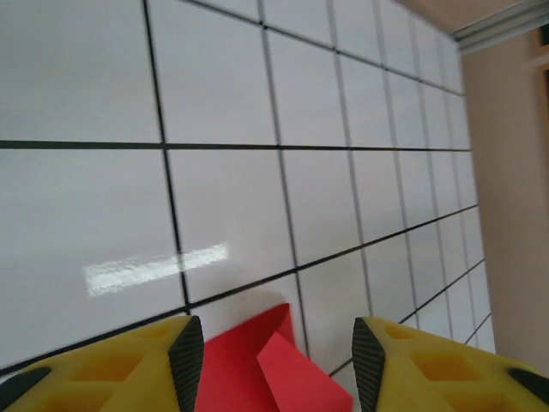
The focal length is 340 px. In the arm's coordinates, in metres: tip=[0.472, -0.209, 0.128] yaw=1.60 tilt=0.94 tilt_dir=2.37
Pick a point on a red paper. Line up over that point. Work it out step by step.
Red paper: pixel (254, 368)
Where the gripper would land: (117, 293)
Error right in the picture: about 0.096 m
Error up in the picture: about -0.059 m
Picture right, in the arm's axes = (cos(yaw), sin(yaw)) = (cos(1.60), sin(1.60)) = (-0.029, 1.000)
Picture up, in the arm's axes = (-sin(yaw), cos(yaw)) = (-1.000, -0.029)
Move = error right * picture right + error up * picture up = 0.096 * (-0.029, 1.000) + (-0.059) * (-1.000, -0.029) = (0.056, 0.098) m
Goal = tip + move = (0.472, -0.209) + (0.056, 0.098) = (0.528, -0.111) m
Distance to move = sqrt(0.056^2 + 0.098^2) = 0.113 m
Lined up before the move (within 0.02 m)? 0.113 >= 0.02, so no
